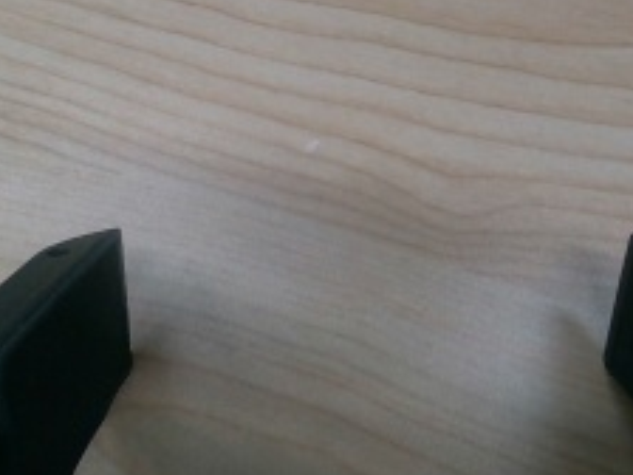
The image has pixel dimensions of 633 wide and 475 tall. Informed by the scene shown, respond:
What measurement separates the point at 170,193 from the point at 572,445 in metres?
0.090

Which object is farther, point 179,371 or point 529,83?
point 529,83

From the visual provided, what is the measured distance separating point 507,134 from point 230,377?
3.01 inches

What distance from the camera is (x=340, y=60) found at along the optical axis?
139 millimetres

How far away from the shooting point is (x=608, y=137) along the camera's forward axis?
0.445ft

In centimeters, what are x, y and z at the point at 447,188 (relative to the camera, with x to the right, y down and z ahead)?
(2.8, -1.0, 13.0)

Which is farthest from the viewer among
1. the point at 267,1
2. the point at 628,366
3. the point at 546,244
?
the point at 267,1

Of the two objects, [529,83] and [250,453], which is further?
[529,83]

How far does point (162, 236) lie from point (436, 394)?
0.200 ft

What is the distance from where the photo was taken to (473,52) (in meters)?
0.140

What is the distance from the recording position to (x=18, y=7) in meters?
0.144

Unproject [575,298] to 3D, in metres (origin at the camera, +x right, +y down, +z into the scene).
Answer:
(0.051, 0.012, 0.122)

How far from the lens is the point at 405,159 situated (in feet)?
0.433

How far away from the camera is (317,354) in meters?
0.117

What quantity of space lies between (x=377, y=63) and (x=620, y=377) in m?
0.081

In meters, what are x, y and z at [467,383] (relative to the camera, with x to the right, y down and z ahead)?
(0.028, 0.027, 0.116)

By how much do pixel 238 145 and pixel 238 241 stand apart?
0.021 meters

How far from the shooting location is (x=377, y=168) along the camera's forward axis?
13.1 centimetres

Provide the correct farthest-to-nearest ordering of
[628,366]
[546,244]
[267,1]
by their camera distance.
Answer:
[267,1] → [546,244] → [628,366]

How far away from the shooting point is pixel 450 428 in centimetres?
11.3

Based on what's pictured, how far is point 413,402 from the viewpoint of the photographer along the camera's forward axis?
4.51 inches

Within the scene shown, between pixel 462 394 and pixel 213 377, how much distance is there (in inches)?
1.83
